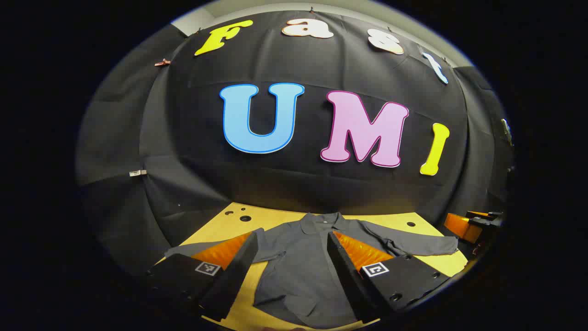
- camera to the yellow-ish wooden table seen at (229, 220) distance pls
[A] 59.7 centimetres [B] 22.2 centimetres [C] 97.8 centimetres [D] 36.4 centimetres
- [A] 59.7 centimetres
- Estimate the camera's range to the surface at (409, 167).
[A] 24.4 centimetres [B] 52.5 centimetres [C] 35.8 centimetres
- [B] 52.5 centimetres
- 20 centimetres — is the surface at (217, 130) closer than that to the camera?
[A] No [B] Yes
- [A] No
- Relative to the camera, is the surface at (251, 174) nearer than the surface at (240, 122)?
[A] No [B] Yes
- [A] No
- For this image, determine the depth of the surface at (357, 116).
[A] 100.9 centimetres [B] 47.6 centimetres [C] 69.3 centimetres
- [B] 47.6 centimetres
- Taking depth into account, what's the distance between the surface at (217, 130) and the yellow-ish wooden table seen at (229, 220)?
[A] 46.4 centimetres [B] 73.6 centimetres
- [A] 46.4 centimetres
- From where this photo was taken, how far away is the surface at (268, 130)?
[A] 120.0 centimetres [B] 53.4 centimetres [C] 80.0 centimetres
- [B] 53.4 centimetres
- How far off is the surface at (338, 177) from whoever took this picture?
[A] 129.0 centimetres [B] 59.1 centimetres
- [B] 59.1 centimetres
